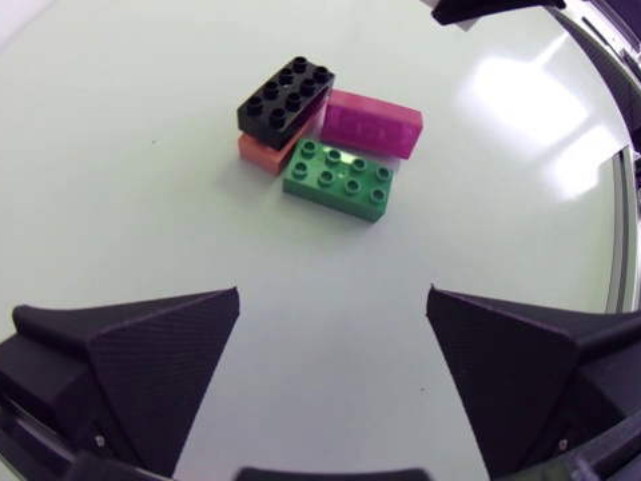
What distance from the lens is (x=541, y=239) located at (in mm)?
214

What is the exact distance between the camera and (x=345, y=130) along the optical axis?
192mm

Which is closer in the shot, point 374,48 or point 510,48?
point 374,48

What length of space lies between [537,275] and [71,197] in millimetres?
368

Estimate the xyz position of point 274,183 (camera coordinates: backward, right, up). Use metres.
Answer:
(-0.191, -0.030, 0.036)

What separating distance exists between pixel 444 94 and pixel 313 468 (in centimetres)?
31.2

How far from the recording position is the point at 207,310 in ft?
0.286

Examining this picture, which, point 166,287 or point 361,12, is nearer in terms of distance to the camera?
point 166,287

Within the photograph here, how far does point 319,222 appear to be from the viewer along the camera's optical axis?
0.189m

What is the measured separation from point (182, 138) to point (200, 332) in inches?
6.20

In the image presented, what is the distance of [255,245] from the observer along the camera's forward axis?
0.179m

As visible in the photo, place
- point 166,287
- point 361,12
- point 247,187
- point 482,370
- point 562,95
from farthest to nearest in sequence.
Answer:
1. point 562,95
2. point 361,12
3. point 247,187
4. point 166,287
5. point 482,370

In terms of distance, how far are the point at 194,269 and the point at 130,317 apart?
0.382 ft

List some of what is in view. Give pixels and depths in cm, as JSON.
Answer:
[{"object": "clustered black brick", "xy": [287, 99], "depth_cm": 15.8}]

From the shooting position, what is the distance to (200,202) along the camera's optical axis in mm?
180

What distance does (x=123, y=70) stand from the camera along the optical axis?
19.9cm

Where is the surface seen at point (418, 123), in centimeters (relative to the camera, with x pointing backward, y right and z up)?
(-17.9, 6.3, 7.5)

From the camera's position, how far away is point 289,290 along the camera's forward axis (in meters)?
0.174
